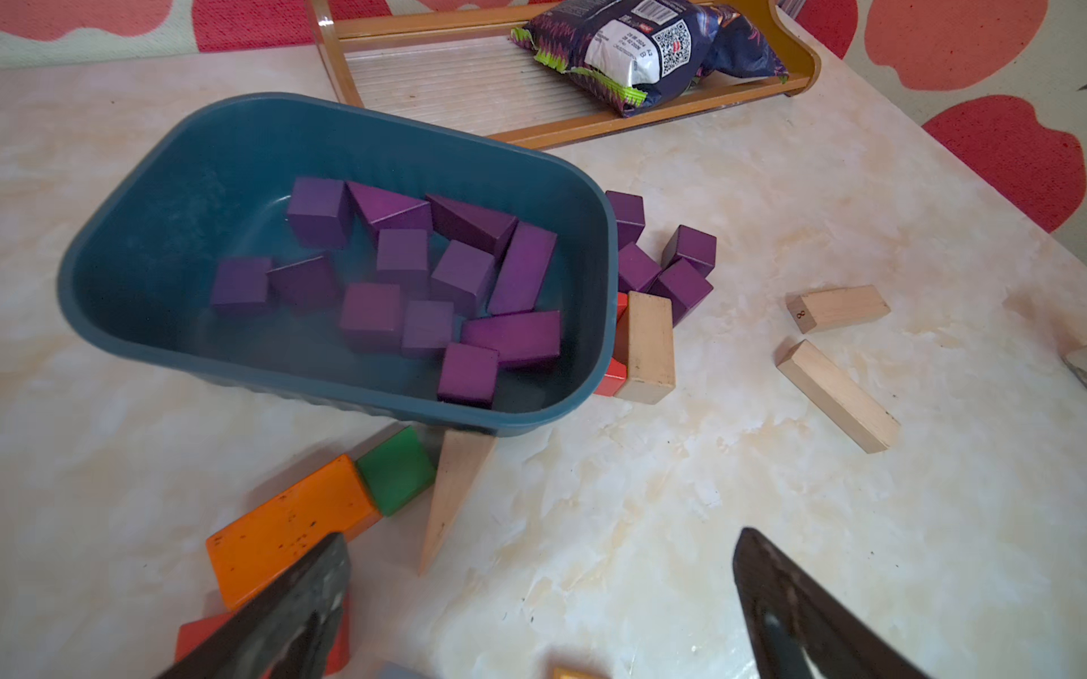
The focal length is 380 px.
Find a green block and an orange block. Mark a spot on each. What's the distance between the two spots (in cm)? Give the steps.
Green block: at (397, 471), depth ≈ 18.9 cm
Orange block: at (289, 524), depth ≈ 16.2 cm
Difference across the image ≈ 3.8 cm
Depth difference = 18.9 − 16.2 = 2.7 cm
Total distance = √(difference across the image² + depth difference²) = √(3.8² + 2.7²) = 4.7 cm
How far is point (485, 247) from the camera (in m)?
0.254
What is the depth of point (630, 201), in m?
0.286
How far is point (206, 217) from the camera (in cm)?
22.2
